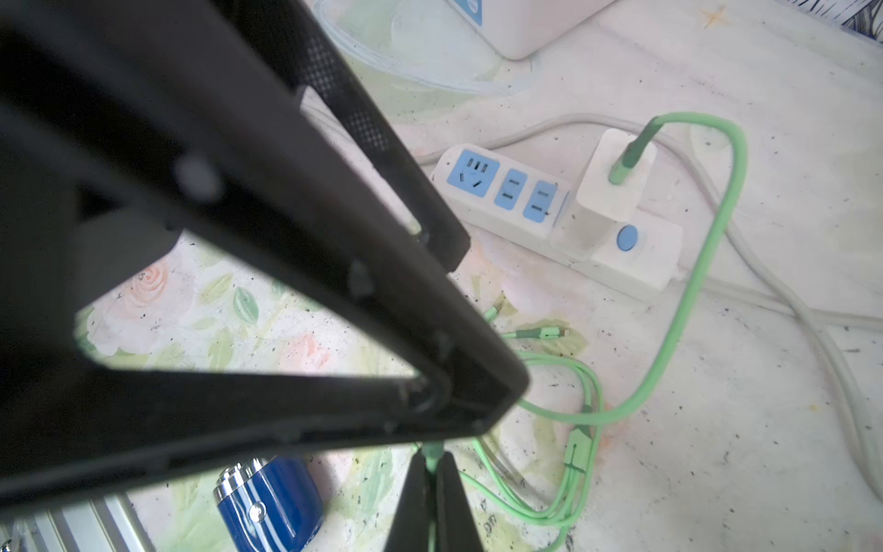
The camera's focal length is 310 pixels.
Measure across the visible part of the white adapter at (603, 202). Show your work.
Real size ≈ 15.9 cm
Edge pixels: (482, 148), (681, 238)
Apparent size = √((681 - 482)² + (238 - 148)²) = 218 px
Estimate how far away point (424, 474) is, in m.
0.081
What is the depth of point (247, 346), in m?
0.257
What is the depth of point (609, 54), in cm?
30.3
